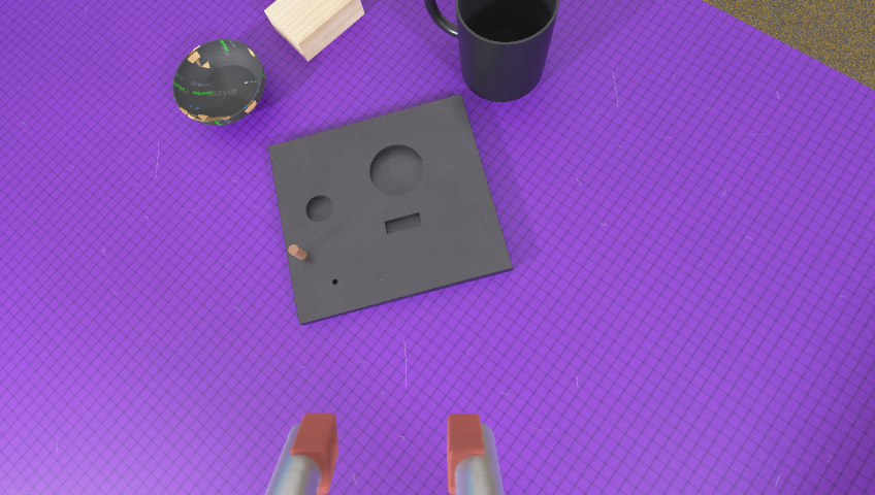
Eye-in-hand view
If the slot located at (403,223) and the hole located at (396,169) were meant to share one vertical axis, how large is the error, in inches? 1.9
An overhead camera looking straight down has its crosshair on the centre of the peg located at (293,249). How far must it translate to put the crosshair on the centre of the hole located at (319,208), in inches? 1.7
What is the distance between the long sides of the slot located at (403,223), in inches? 0.5
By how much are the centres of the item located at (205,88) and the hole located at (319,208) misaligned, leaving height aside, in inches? 6.1
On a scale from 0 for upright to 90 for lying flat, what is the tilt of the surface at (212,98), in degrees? 90
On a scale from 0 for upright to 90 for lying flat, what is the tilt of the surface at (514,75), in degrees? 1
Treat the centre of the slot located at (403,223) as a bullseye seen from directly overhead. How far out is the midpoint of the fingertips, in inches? 5.5
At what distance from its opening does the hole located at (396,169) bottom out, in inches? 0.3
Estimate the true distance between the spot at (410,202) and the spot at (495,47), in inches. 5.5
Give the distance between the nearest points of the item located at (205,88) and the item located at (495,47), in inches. 6.2
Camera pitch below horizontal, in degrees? 76
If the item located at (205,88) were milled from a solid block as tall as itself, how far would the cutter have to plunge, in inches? 0.8
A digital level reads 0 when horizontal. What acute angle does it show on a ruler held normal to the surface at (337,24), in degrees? 0
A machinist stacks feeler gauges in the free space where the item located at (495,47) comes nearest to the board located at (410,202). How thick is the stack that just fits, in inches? 0.5
